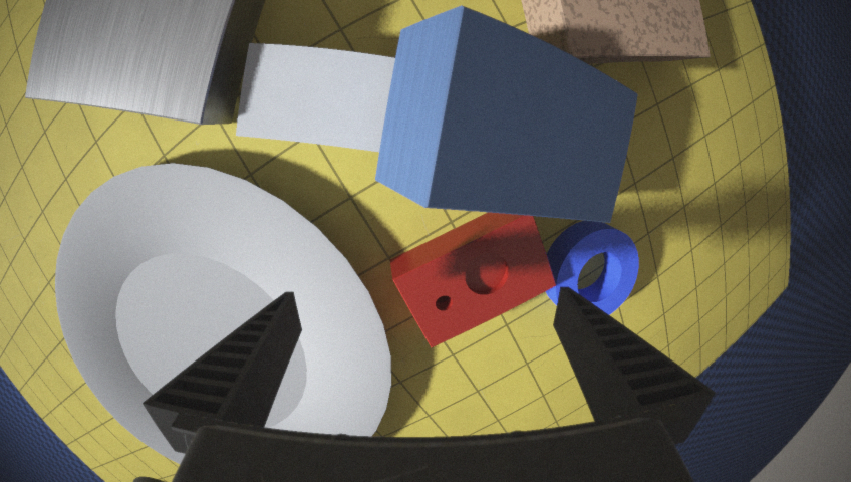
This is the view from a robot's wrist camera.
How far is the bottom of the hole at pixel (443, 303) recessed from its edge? 0.009 m.
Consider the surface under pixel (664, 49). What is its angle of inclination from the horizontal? 2°.
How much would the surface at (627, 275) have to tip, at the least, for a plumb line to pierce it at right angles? 0°.
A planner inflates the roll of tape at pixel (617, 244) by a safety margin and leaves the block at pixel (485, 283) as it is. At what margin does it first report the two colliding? 0.004 m.
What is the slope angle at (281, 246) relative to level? 9°.
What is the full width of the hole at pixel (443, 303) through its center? 0.009 m.
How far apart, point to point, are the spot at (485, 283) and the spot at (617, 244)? 0.084 m.
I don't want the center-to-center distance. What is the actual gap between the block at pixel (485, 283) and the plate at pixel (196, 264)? 0.016 m.
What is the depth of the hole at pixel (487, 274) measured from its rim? 0.004 m.
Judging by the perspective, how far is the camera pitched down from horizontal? 70°.
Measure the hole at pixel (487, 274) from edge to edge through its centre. 0.022 m.
